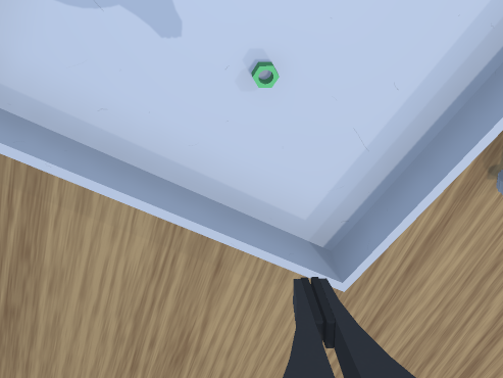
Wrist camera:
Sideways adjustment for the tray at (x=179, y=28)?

0.047 m to the left

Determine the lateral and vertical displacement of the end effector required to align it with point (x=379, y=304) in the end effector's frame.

0.101 m to the right; 0.143 m down

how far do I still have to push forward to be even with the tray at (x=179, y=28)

0.130 m

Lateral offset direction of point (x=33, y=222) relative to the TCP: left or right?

Left

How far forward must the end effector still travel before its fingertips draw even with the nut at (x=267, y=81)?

0.137 m

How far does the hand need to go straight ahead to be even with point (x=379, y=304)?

0.203 m

